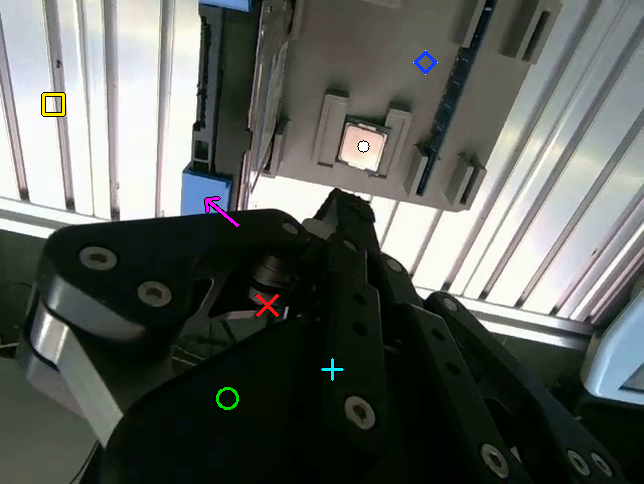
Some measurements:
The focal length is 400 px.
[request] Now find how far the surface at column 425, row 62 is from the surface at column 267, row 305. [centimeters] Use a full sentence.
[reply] distance from the surface at column 267, row 305 to the surface at column 425, row 62 is roughly 24 cm
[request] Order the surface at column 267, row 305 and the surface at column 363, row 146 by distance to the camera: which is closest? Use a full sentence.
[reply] Between the surface at column 267, row 305 and the surface at column 363, row 146, the one that comes first in depth is the surface at column 267, row 305.
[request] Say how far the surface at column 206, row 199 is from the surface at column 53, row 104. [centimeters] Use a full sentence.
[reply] The straight-line distance between the surface at column 206, row 199 and the surface at column 53, row 104 is 23 cm.
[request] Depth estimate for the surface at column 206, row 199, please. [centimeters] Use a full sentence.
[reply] From the lens, the surface at column 206, row 199 is about 17 cm away.
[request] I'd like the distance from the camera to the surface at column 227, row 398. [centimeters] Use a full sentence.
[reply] The surface at column 227, row 398 appears at a camera distance of 6 cm.
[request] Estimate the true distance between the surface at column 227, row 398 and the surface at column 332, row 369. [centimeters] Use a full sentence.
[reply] The straight-line distance between the surface at column 227, row 398 and the surface at column 332, row 369 is 2 cm.
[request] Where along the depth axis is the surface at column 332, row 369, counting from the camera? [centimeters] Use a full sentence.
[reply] The z-distance from the camera to the surface at column 332, row 369 is 7 cm.
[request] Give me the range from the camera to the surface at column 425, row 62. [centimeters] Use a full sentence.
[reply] The distance from the camera to the surface at column 425, row 62 is 28 cm.
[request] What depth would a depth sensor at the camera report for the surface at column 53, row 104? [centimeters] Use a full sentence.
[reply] In camera coordinates, the surface at column 53, row 104 has a depth of 31 cm.
